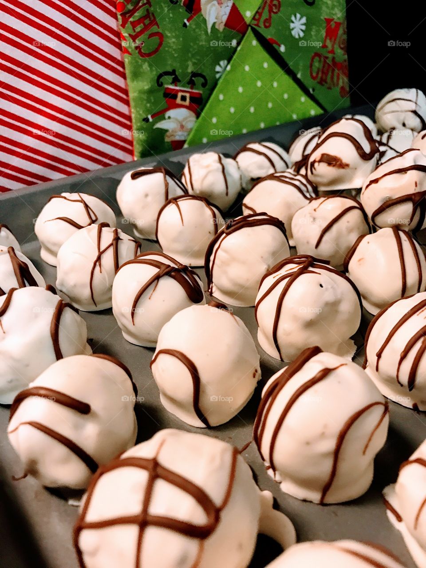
**the spot at pixel 372,306 further from lens than the spot at pixel 0,480
(yes/no)**
yes

**Is the cookie ball with single drizzle line at 321,427 more distant from the camera than 13 cm? (yes/no)**
yes

**Which is at a greater distance from the camera, the spot at pixel 356,225 or the spot at pixel 327,382? Reply in plain English.**
The spot at pixel 356,225, I'd say.

**Estimate the true distance between the cookie ball with single drizzle line at 321,427 and the spot at pixel 372,306. Reply in plain English.**
It's about 7.0 cm.

